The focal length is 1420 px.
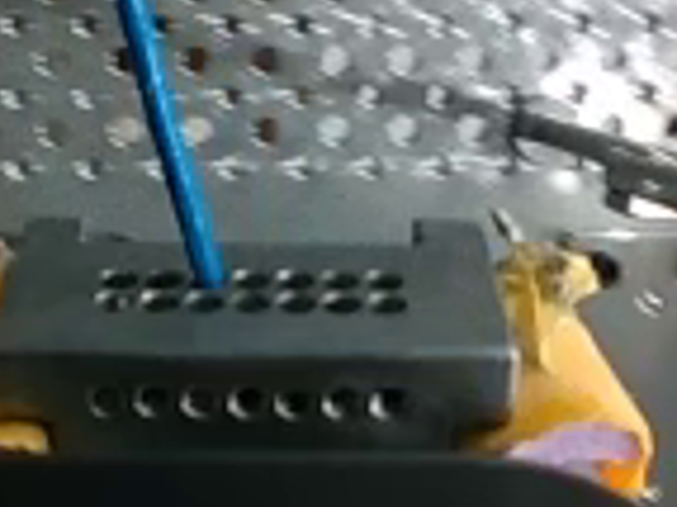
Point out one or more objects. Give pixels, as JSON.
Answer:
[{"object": "connector", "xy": [239, 324]}]

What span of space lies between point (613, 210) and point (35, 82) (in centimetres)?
17.7

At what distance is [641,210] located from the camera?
437 millimetres

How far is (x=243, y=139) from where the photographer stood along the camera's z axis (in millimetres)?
423

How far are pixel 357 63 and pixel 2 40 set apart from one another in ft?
0.342

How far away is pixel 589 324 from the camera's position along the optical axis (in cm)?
44.2

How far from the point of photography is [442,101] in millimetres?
428

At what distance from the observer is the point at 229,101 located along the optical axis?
1.382ft

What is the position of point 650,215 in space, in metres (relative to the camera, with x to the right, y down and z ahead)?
(0.094, -0.012, 0.438)

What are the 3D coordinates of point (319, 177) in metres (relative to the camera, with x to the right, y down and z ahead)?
(-0.006, -0.023, 0.428)

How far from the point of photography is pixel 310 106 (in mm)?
423

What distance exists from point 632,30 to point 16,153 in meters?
0.187

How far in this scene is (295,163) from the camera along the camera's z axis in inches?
16.78

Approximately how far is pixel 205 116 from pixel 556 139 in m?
0.106

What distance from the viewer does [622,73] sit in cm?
43.2
